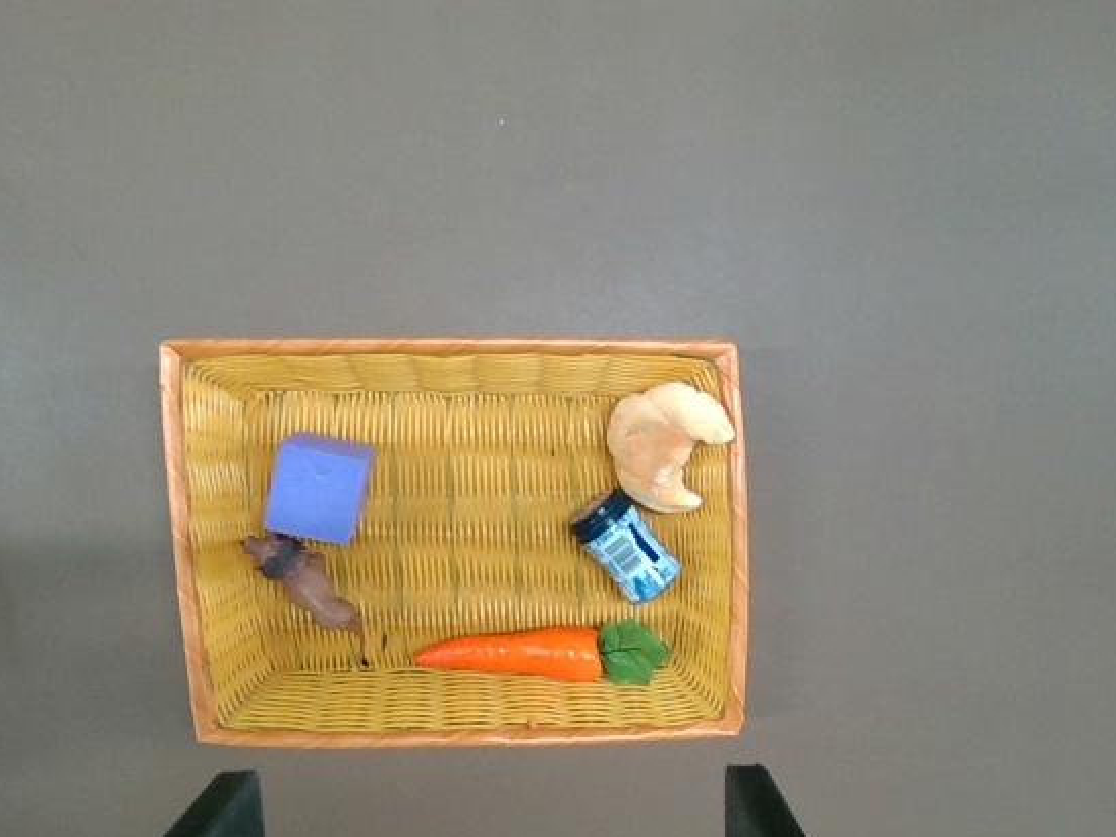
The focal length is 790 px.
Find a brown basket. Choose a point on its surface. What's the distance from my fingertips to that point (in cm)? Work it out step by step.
Where the fingertips would meet: at (496, 778), depth ≈ 16.4 cm
Brown basket: at (487, 428), depth ≈ 60.0 cm
Forward = object depth - fingertip depth = 60.0 - 16.4 = 43.6 cm
Right of the fingertips ≈ -3.5 cm
Down from the fingertips ≈ -10.8 cm
Distance = √(forward² + right² + down²) = √(43.6² + (-3.5)² + (-10.8)²) = 45.1 cm
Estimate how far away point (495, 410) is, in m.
0.599
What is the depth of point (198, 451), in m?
0.546
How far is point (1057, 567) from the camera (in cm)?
63.4
